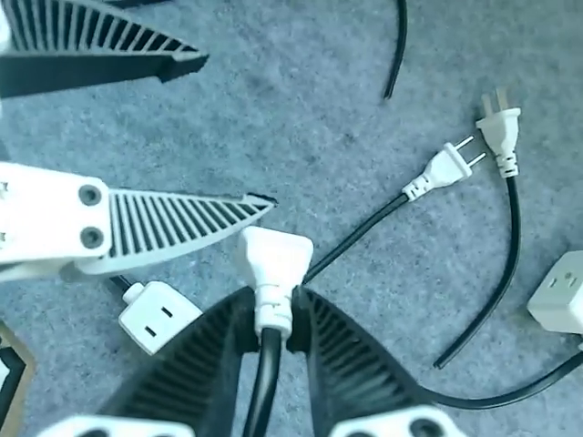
How far is the white two-prong plug at pixel (273,259) from me, looking through this camera? Use centimetres. Round it. Just the number. 12
Which is the more distant of the point at (136,24) and the white outlet socket at pixel (160,316)? white outlet socket at pixel (160,316)
How far from the camera would you say the point at (70,155) is? Use centimetres. Round it. Just the number. 23
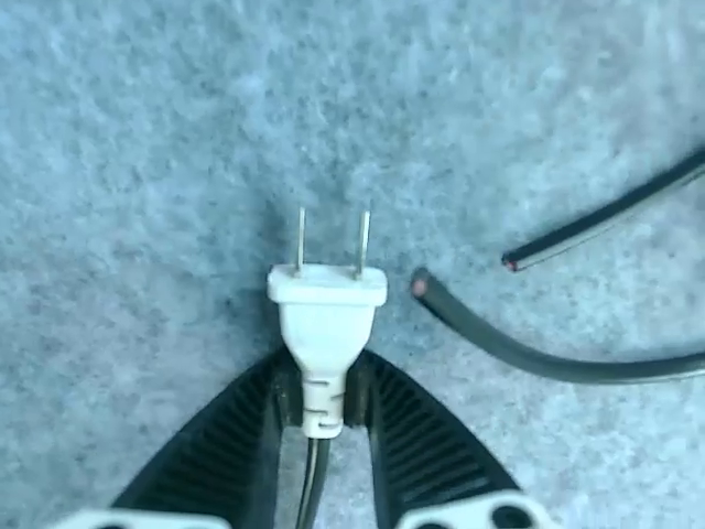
How far is the point at (217,431) from me, looking through this camera? Use centimetres. Round it. Just the number. 9
Which is the more distant of the white two-prong plug at pixel (327,310) and the point at (225,509)? white two-prong plug at pixel (327,310)
How far from the camera would you say the point at (318,291) is? Use centimetres. Round it. Just the number. 10
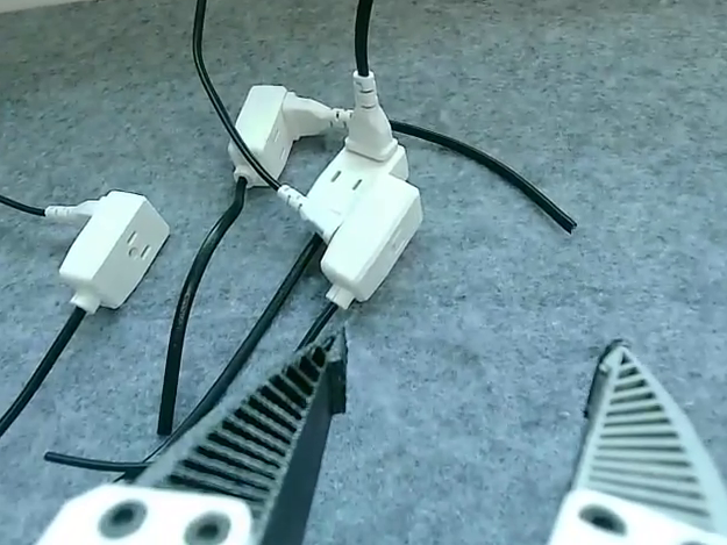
How far is the separate outlet block at pixel (114,237) from me, looking through this camera? Use centimetres. Round it. Just the number. 23
Which is the more distant of the point at (404,273) and the point at (321,95)? point at (321,95)
How far from the camera would you say the point at (524,285) is? Use centimetres. Round it. Just the number. 21
